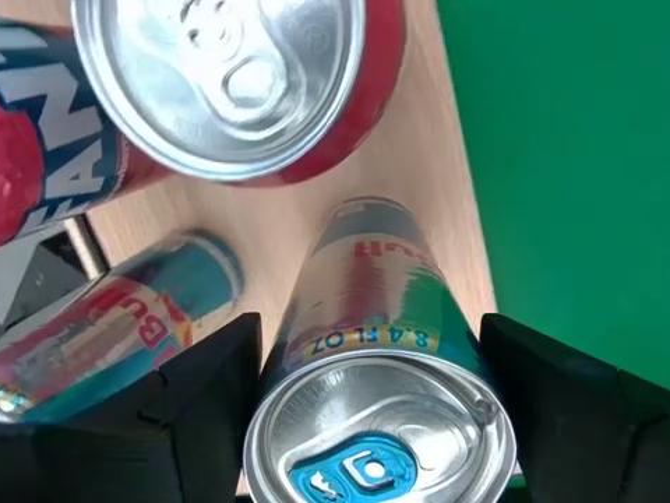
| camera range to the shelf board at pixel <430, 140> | 21.9 centimetres |
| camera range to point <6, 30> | 12.7 centimetres |
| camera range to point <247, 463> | 8.7 centimetres |
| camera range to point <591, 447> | 6.9 centimetres |
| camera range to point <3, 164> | 11.6 centimetres |
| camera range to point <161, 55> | 8.7 centimetres |
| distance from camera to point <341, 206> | 23.1 centimetres |
